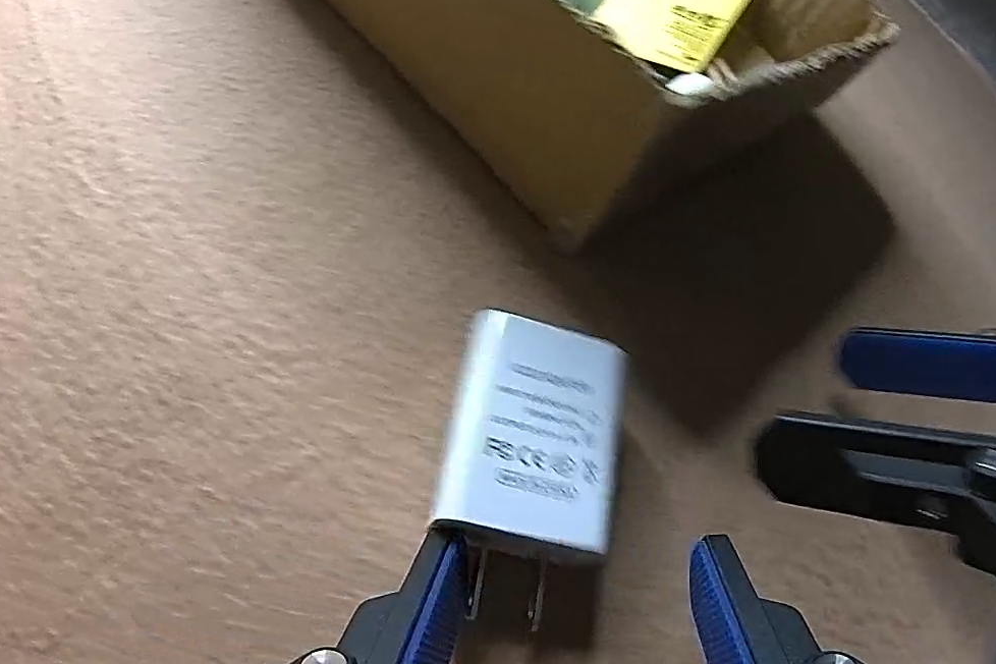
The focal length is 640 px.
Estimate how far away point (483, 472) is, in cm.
11.9
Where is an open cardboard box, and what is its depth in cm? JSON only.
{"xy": [475, 23], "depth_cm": 14.7}
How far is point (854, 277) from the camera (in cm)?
22.7
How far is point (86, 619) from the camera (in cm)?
10.2
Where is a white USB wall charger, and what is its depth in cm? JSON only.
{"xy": [538, 438], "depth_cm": 12.6}
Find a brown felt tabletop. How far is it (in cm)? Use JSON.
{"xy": [169, 197], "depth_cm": 14.2}
